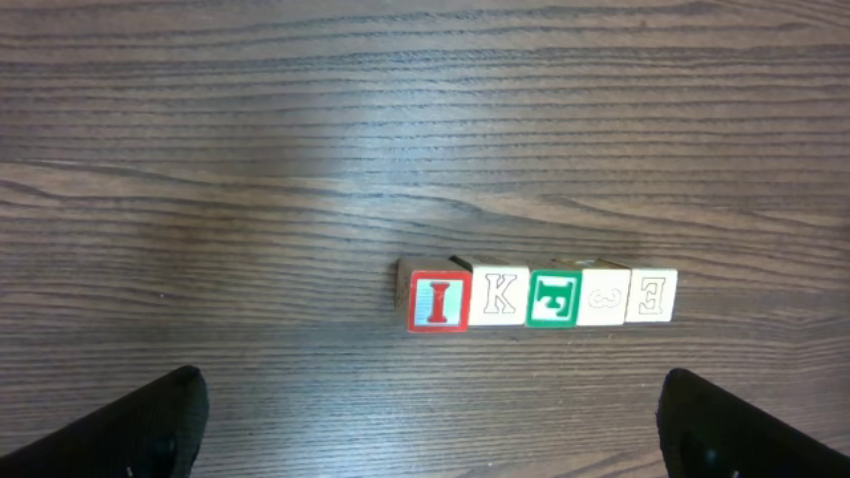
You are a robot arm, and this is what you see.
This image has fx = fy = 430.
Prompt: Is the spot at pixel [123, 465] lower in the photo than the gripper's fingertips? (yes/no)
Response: yes

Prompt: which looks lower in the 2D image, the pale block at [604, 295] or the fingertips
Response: the fingertips

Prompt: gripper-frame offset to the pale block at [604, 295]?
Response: 94 mm right / 53 mm down / 119 mm forward

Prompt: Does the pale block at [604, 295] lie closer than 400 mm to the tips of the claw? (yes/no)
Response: yes

